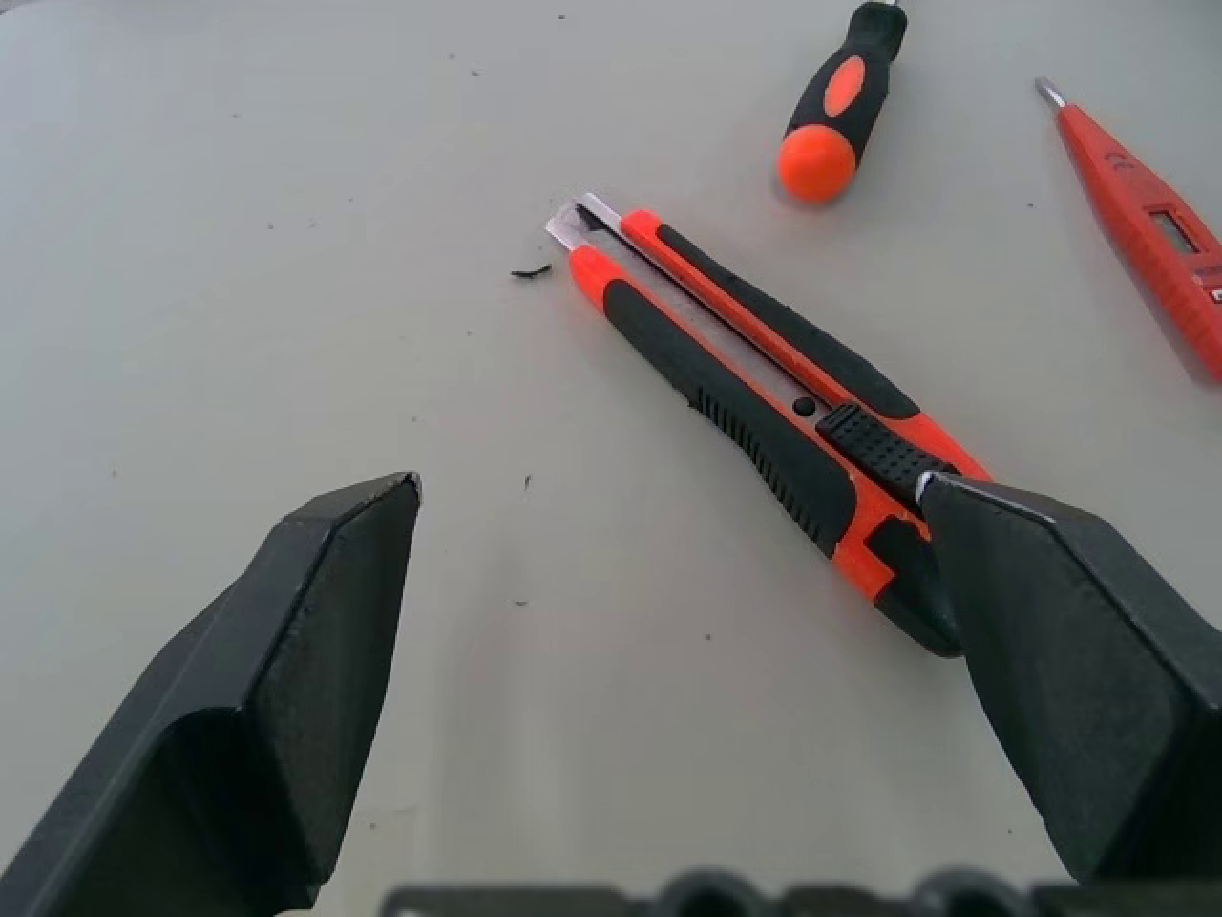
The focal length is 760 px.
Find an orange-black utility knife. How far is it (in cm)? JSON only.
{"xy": [837, 440], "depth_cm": 15.9}
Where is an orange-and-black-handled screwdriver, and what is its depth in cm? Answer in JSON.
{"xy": [837, 109], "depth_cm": 20.6}
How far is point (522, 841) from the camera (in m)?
0.141
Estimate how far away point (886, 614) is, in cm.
14.8
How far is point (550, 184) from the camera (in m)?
0.224
